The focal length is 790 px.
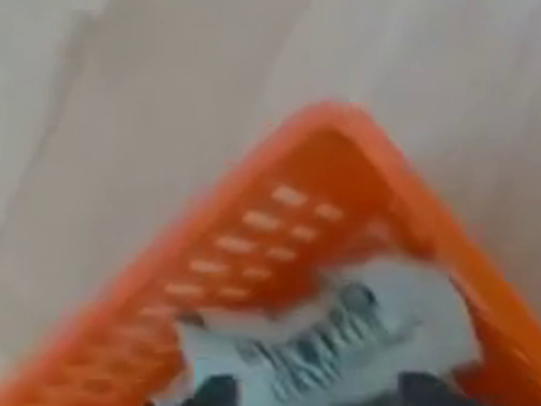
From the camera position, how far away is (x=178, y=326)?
0.498 feet

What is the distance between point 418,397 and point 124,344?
7.4 cm

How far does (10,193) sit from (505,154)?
12.6cm

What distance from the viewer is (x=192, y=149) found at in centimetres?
19.7

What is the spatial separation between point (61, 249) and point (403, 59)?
0.10 metres

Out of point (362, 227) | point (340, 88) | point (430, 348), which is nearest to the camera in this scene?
point (430, 348)

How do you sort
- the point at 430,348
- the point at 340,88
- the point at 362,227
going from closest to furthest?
the point at 430,348 → the point at 362,227 → the point at 340,88

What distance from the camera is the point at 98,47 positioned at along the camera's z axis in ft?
0.67

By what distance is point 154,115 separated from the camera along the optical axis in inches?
7.84

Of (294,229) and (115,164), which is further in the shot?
(115,164)

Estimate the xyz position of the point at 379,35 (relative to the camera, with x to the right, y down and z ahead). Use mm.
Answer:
(25, -38, 185)

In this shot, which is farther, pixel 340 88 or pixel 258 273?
pixel 340 88

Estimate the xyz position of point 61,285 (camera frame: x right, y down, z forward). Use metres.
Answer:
(-0.056, 0.022, 0.206)

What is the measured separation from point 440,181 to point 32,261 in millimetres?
108

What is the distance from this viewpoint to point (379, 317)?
0.14 metres

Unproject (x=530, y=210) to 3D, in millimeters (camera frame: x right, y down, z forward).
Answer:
(57, 2, 177)

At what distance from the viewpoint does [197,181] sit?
0.20m

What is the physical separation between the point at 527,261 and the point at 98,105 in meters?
0.11

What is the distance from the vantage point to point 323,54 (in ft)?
0.62

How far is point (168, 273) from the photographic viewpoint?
143mm

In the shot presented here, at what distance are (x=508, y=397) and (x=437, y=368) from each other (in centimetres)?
1.5

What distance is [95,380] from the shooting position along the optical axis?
0.523ft
